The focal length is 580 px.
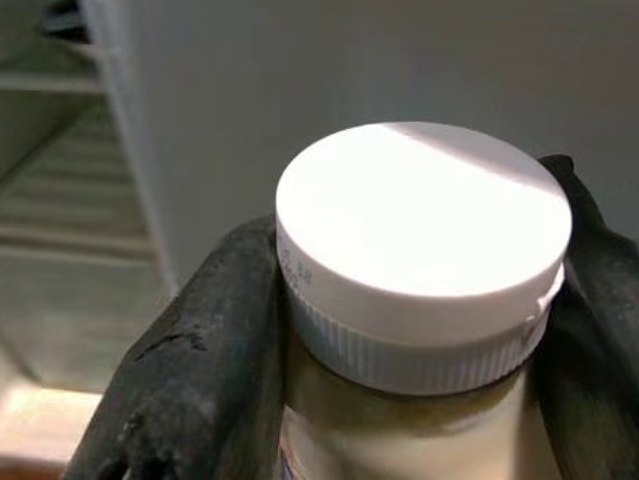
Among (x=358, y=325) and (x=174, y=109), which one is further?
(x=174, y=109)

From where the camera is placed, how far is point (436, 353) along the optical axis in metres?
0.063

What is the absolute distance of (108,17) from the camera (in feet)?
0.433

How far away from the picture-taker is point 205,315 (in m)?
0.065

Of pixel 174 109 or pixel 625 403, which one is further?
pixel 174 109

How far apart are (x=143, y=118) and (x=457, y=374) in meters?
0.113

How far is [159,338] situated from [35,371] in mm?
729

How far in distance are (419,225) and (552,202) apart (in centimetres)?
1.7

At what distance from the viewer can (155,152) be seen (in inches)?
6.12

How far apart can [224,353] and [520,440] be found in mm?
41

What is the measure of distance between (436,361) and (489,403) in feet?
0.042

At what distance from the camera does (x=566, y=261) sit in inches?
2.68

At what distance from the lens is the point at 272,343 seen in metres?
0.070

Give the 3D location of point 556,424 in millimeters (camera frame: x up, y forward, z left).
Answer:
(-23, 72, -30)

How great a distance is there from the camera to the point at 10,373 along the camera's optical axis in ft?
2.301

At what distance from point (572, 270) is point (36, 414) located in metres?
0.748

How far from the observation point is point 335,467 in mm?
77

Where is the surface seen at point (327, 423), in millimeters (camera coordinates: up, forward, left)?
(-23, 75, -1)

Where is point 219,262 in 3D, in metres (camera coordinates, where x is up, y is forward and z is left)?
(-0.003, 0.073, 0.012)

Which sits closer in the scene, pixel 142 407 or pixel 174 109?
pixel 142 407

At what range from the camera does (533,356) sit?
7.6cm
